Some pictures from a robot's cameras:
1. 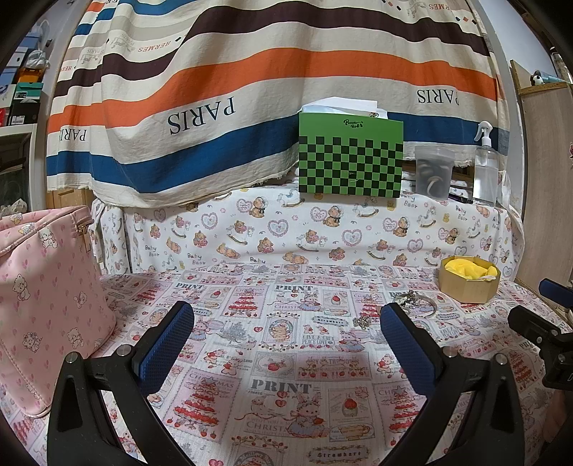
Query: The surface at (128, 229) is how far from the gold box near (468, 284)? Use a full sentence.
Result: Between the gold box near (468, 284) and the surface at (128, 229), the distance is 690 millimetres.
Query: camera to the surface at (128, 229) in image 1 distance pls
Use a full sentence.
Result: The camera's distance to the surface at (128, 229) in image 1 comes out to 432 millimetres.
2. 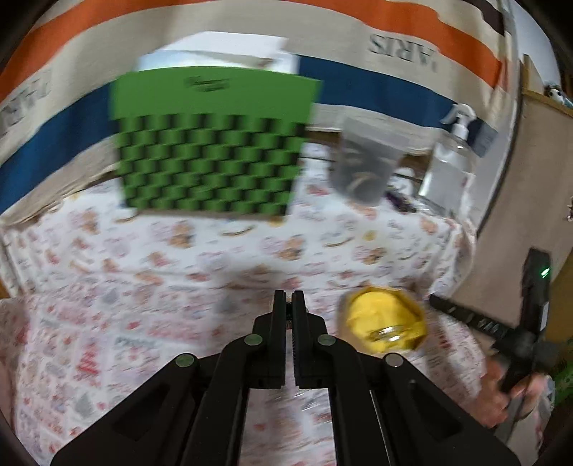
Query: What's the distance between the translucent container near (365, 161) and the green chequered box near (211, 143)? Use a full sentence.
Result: A straight line from the translucent container near (365, 161) to the green chequered box near (211, 143) would be 181 millimetres long.
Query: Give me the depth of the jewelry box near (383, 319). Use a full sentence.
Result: Looking through the camera, the jewelry box near (383, 319) is about 277 millimetres away.
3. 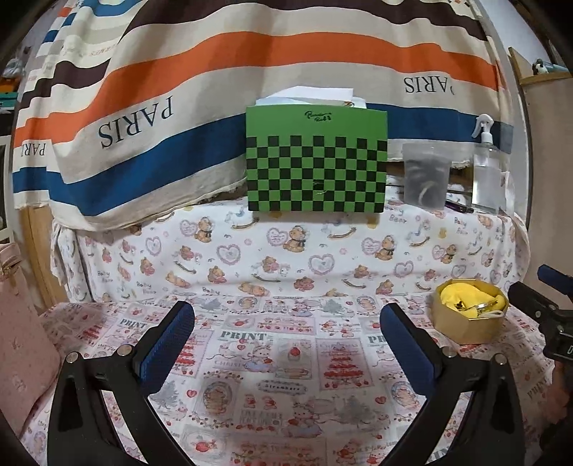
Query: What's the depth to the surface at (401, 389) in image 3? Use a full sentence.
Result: Looking through the camera, the surface at (401, 389) in image 3 is about 154 millimetres away.
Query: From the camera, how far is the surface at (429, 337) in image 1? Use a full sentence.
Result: The depth of the surface at (429, 337) in image 1 is 67 millimetres.
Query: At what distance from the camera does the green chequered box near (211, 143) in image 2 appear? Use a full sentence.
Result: The green chequered box near (211, 143) in image 2 sits 160 millimetres from the camera.
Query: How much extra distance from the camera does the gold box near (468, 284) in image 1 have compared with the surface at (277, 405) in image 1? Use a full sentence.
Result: The depth of the gold box near (468, 284) in image 1 minus the depth of the surface at (277, 405) in image 1 comes out to 102 millimetres.
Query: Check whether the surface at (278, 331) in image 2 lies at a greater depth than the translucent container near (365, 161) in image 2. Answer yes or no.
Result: No.
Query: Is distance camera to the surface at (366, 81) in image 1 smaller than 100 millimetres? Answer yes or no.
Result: No.
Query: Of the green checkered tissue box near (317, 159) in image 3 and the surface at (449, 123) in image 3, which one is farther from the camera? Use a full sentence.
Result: Given the surface at (449, 123) in image 3 and the green checkered tissue box near (317, 159) in image 3, the farther one from the lens is the surface at (449, 123) in image 3.
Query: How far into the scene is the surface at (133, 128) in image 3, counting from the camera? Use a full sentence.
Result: Looking through the camera, the surface at (133, 128) in image 3 is about 231 millimetres away.
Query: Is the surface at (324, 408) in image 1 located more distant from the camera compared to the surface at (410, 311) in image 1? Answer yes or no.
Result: No.
